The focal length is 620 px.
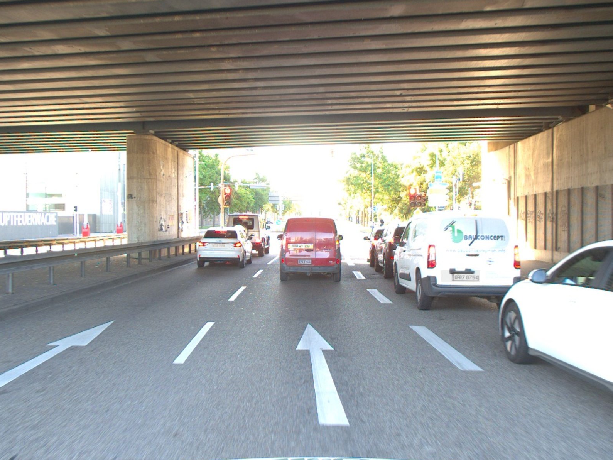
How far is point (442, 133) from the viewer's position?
27286 mm

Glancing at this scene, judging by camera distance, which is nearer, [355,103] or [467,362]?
[467,362]

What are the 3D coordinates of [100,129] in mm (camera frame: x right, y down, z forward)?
(-8609, -4001, 25763)

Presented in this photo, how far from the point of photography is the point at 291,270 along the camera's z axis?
17365 mm

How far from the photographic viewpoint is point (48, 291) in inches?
501

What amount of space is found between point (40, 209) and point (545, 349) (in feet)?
202

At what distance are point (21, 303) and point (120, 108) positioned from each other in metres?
10.9

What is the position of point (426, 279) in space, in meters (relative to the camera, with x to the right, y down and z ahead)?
(2.23, 0.87, 11.63)

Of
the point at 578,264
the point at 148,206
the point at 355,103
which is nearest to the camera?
the point at 578,264

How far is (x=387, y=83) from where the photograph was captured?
17106mm

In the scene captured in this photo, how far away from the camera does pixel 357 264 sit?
82.2ft

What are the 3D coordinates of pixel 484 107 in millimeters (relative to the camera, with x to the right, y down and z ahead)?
(5874, -3855, 20744)

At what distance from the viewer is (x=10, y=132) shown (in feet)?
86.6

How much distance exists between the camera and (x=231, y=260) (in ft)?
72.8

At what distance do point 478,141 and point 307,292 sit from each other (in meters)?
18.1

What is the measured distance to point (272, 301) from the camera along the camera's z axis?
13.2m

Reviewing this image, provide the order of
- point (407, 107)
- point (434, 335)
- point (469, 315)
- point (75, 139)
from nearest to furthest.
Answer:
point (434, 335)
point (469, 315)
point (407, 107)
point (75, 139)

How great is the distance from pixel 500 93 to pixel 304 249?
734cm

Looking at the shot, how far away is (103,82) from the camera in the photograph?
53.1ft

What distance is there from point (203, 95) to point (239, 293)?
645 cm

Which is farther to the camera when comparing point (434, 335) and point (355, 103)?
point (355, 103)

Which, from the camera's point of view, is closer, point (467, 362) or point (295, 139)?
point (467, 362)

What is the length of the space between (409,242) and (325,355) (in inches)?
247
